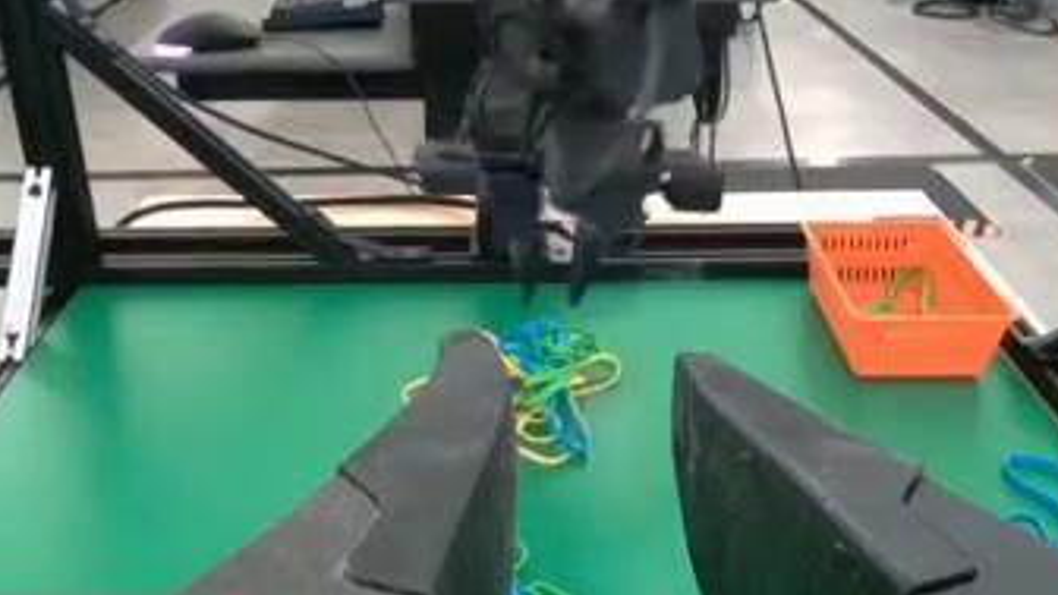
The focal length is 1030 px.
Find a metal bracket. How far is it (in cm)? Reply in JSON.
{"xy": [36, 196], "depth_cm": 78.0}
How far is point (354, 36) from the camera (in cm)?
124.8
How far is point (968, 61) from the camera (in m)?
3.99
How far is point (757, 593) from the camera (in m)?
0.08
